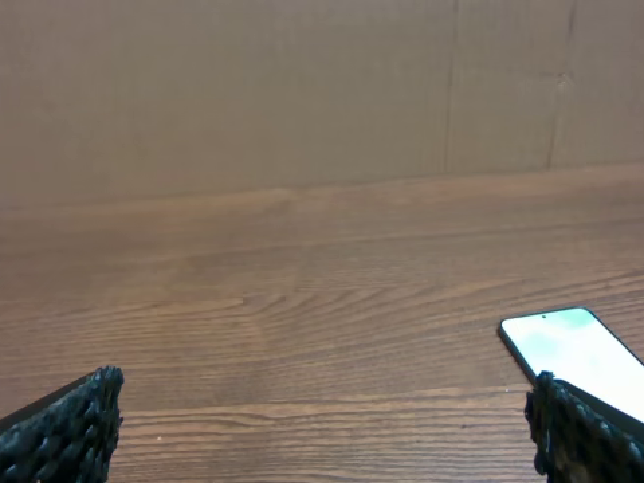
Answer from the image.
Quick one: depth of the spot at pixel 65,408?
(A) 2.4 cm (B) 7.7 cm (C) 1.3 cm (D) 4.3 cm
B
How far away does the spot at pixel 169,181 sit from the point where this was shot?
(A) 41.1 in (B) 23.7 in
B
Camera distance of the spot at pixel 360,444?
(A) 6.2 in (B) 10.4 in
B
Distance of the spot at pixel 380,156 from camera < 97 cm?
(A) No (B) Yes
B
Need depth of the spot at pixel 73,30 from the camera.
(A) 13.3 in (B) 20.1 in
B
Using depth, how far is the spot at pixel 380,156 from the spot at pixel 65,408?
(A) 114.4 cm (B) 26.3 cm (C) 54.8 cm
C
